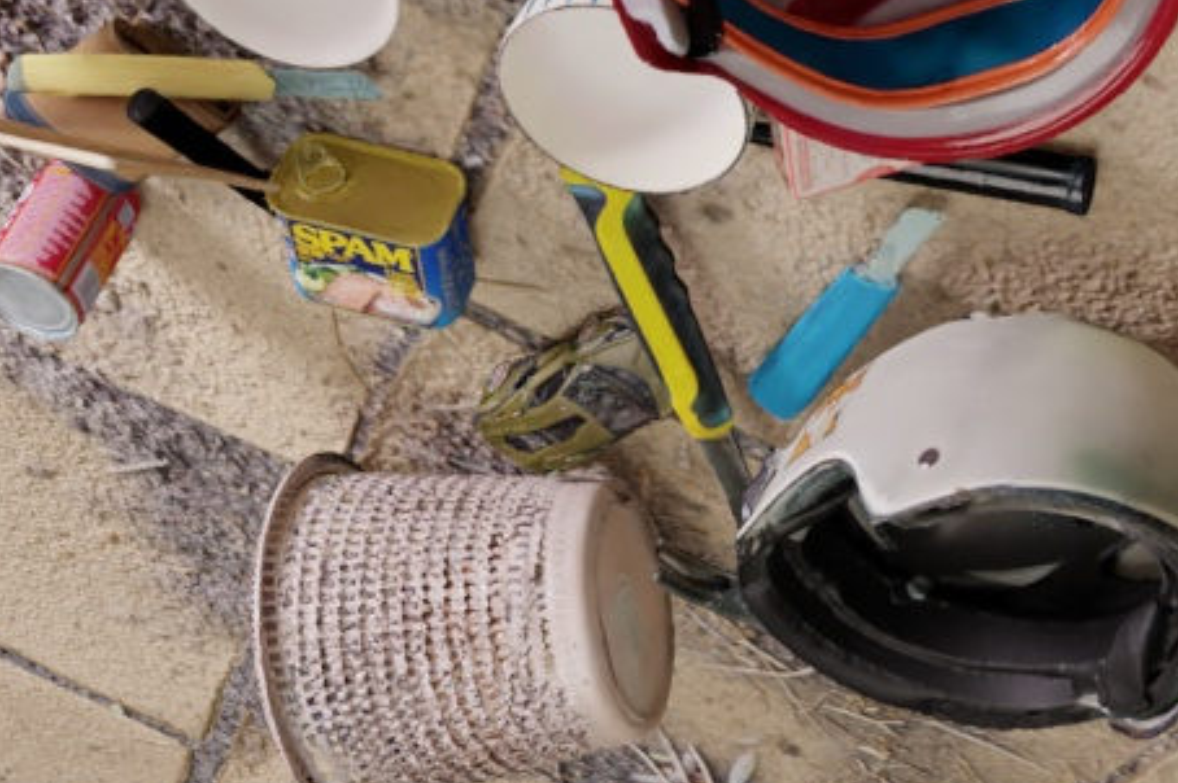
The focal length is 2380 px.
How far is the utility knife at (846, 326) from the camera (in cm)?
117.9
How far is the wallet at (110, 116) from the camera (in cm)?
127.1
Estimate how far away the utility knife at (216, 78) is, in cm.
120.5
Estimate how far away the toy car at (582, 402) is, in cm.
130.7
